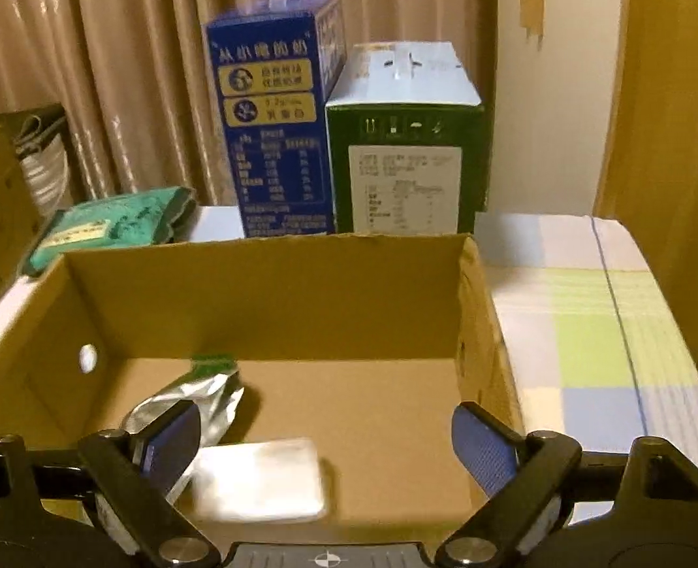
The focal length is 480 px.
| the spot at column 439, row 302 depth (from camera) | 37.0 centimetres |
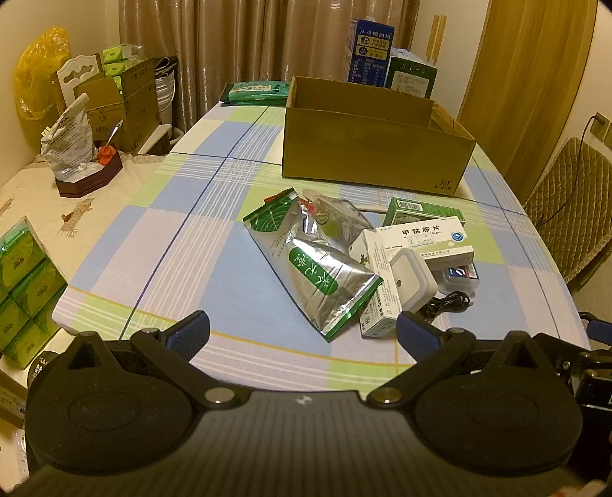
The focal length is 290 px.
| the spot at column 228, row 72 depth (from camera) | 144.6 centimetres |
